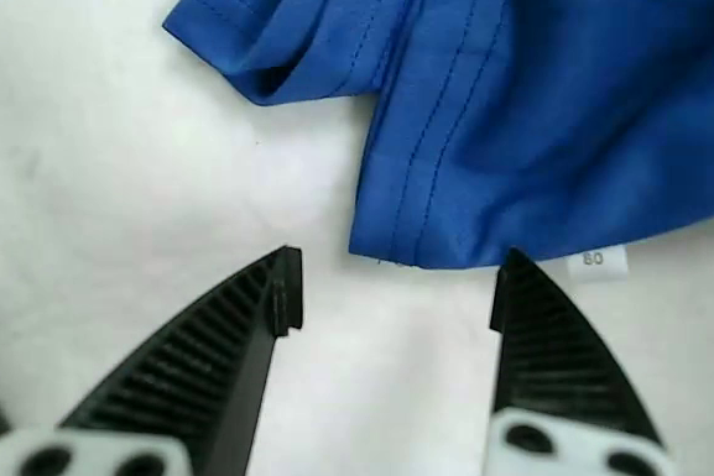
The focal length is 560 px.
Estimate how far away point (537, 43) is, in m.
0.134
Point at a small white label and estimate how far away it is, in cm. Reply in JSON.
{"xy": [598, 265], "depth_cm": 15.5}
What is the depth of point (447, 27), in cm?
13.5
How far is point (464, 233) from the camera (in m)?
0.146
